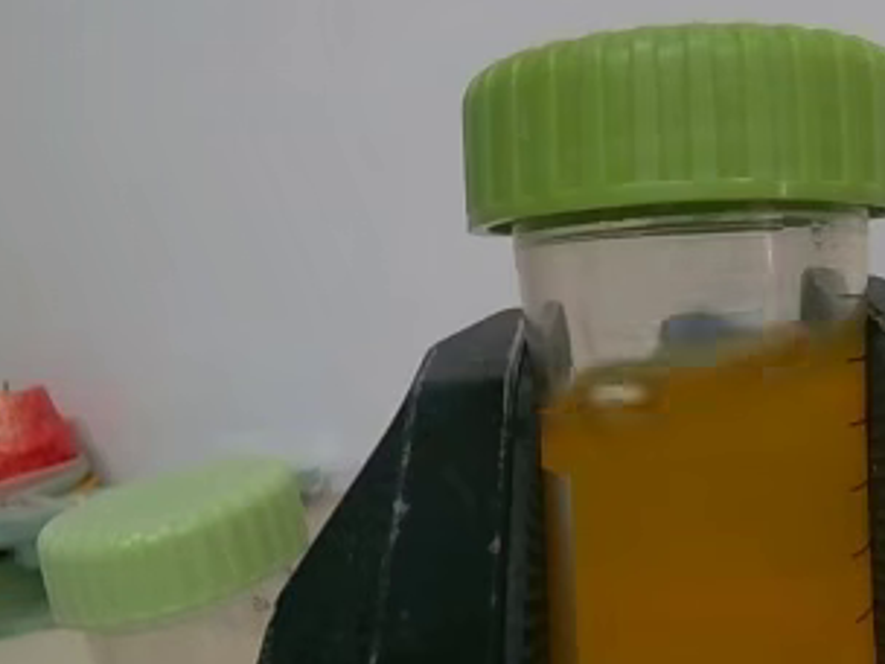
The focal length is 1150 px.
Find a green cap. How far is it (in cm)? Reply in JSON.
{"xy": [656, 115], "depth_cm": 7.3}
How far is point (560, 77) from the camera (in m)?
0.08
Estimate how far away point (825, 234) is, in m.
0.08
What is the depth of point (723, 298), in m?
0.08
